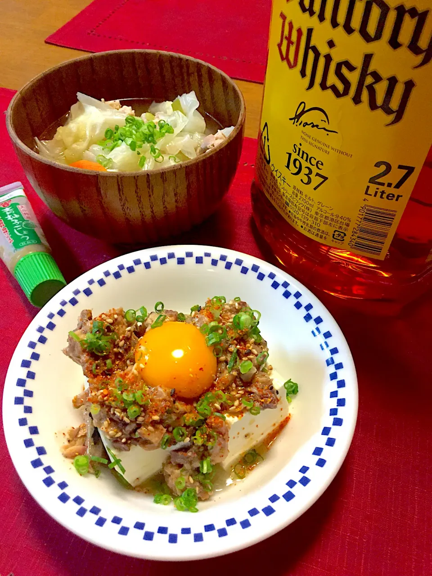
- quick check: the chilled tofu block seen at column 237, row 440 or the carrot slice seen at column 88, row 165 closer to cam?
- the chilled tofu block
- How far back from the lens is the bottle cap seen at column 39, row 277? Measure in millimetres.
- 309 millimetres
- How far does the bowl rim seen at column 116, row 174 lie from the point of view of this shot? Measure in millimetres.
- 283 millimetres
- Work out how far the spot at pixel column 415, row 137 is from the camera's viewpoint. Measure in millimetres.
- 248 millimetres
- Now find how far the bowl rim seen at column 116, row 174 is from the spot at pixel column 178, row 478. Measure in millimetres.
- 137 millimetres
